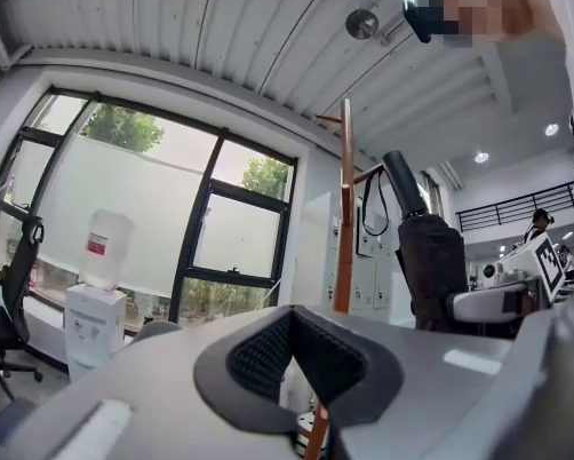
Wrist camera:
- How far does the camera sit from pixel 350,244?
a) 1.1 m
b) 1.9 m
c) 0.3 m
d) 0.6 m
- c)
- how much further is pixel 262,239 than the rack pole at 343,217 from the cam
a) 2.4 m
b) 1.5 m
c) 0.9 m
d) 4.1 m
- b)
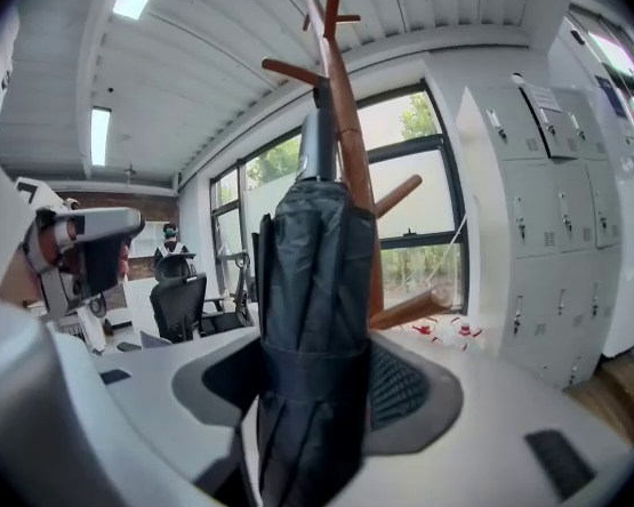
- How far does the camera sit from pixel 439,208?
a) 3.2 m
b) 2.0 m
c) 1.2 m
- c)
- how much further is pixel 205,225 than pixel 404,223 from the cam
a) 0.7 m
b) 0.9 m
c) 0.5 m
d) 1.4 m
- d)
